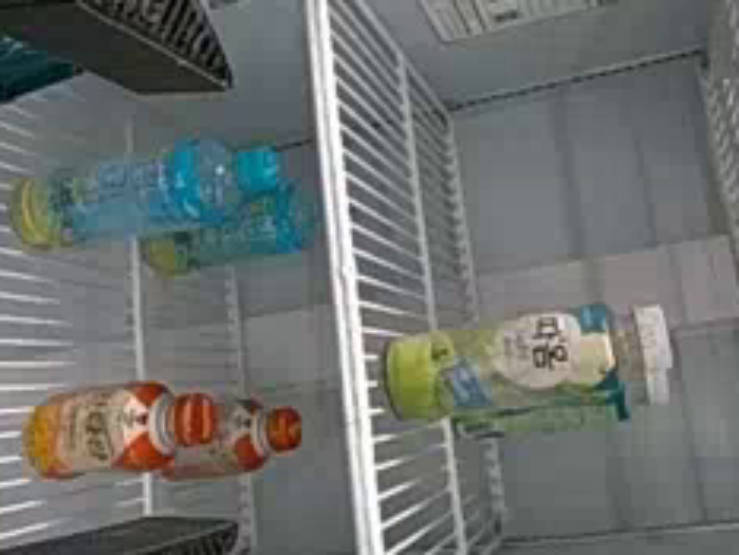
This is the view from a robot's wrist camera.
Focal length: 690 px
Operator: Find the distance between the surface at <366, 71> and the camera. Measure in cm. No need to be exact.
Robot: About 53 cm
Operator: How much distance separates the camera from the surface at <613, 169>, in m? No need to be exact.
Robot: About 0.70 m
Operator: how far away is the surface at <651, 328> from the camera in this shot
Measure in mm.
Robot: About 395 mm
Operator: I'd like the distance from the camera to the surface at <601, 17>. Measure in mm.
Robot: About 586 mm
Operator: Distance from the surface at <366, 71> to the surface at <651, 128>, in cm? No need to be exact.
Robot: About 34 cm
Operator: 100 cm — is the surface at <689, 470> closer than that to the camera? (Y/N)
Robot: Y
